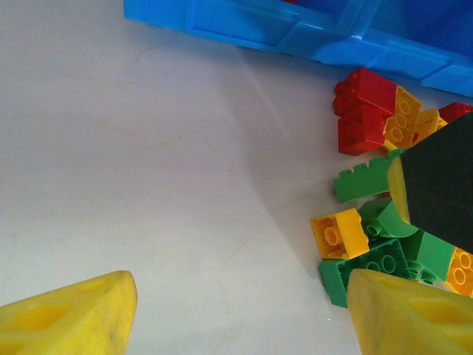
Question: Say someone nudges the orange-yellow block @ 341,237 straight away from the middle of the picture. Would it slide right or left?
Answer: right

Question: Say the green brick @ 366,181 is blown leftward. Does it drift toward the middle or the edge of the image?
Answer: the middle

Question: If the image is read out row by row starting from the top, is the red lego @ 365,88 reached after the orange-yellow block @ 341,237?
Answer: no

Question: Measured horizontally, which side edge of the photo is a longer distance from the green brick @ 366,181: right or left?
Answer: left

